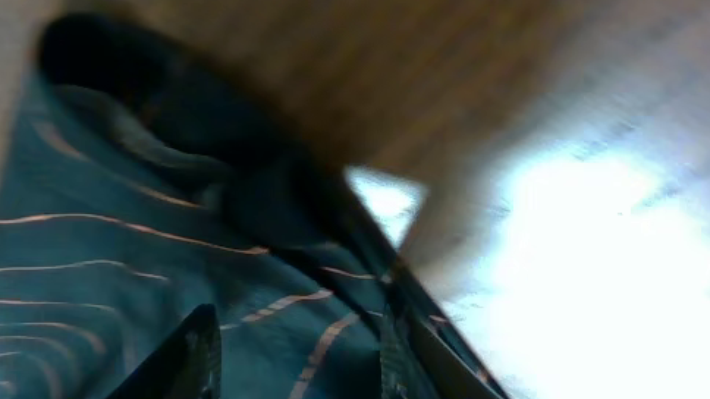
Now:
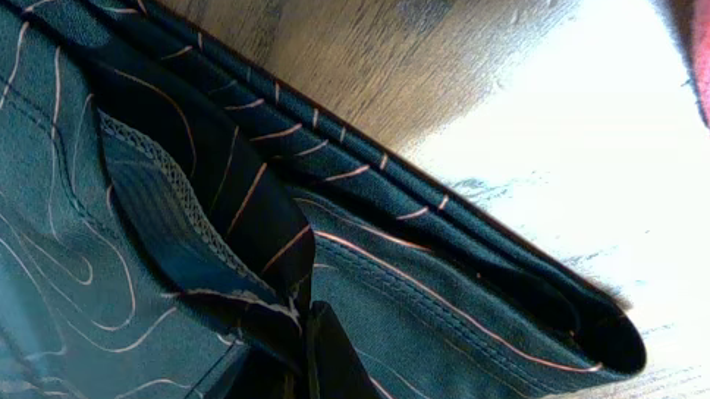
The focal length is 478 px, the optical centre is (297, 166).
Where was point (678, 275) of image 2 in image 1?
out of view
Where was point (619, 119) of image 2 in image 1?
out of view
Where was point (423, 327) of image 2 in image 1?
on the gripper
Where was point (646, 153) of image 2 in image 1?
out of view
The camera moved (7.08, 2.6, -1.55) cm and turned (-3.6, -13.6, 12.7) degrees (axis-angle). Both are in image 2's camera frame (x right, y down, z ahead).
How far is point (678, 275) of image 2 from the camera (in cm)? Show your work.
In image 1: out of view, so can't triangulate
Estimated depth ≈ 9.5 cm
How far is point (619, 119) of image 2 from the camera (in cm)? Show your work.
In image 1: out of view, so can't triangulate
Estimated depth ≈ 7.9 cm
